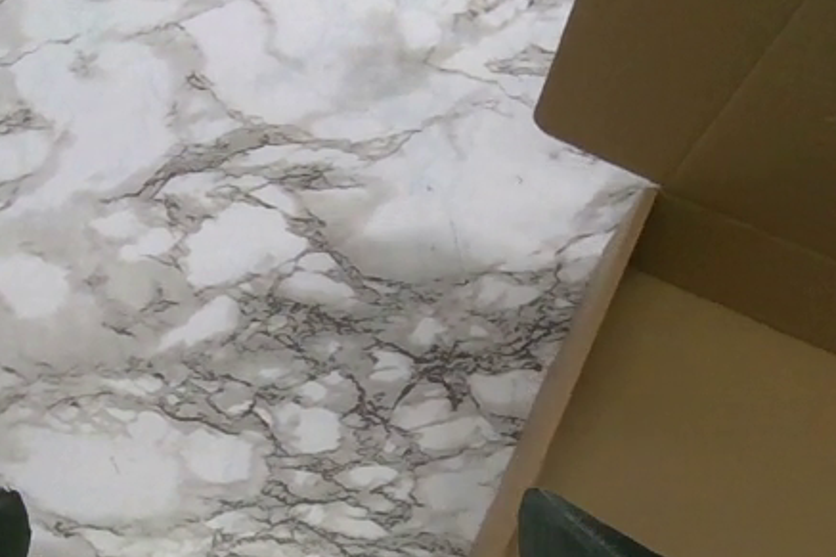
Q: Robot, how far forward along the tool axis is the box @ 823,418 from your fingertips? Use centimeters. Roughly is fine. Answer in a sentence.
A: The forward distance from the fingertips along the gripper's axis to the box @ 823,418 is 14 centimeters.
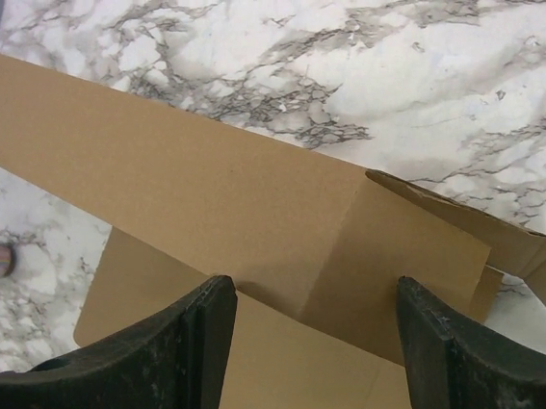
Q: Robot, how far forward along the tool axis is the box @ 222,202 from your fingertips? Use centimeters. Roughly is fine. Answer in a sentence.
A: The forward distance from the fingertips along the gripper's axis to the box @ 222,202 is 4 centimeters.
